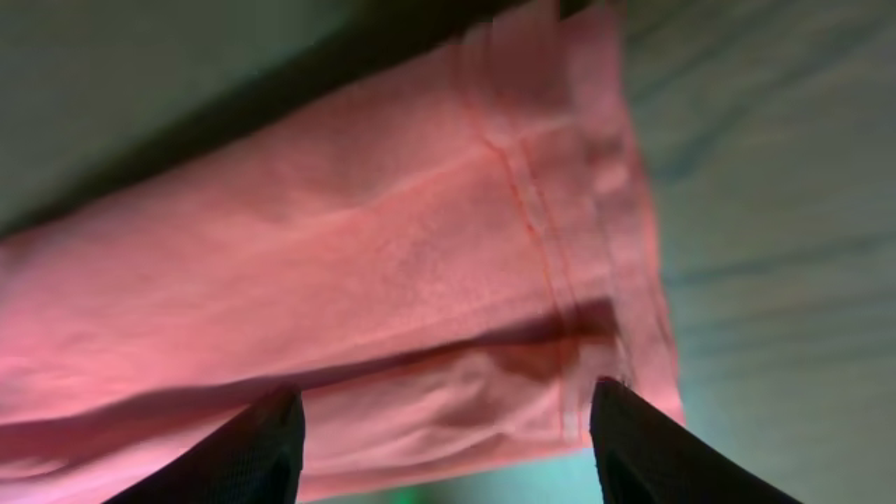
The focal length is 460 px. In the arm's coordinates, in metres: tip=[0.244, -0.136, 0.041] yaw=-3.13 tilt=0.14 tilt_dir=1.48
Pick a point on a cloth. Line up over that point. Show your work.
Cloth: at (394, 258)
Where the gripper would land: (447, 276)
Error right in the picture ~ -0.015 m
Error up in the picture ~ 0.006 m
Picture right, in the arm's axes = (cos(yaw), sin(yaw)) = (cos(-3.13), sin(-3.13)) = (-1.000, -0.012)
Picture up, in the arm's axes = (-sin(yaw), cos(yaw)) = (0.012, -1.000)
Move = error right * picture right + error up * picture up = -0.015 * (-1.000, -0.012) + 0.006 * (0.012, -1.000) = (0.015, -0.006) m
Goal = tip + move = (0.244, -0.136) + (0.015, -0.006) = (0.259, -0.142) m
Distance to move = sqrt(0.015**2 + (-0.006)**2) = 0.016 m
Lined up already (within 0.02 m)? 0.016 < 0.02, so yes
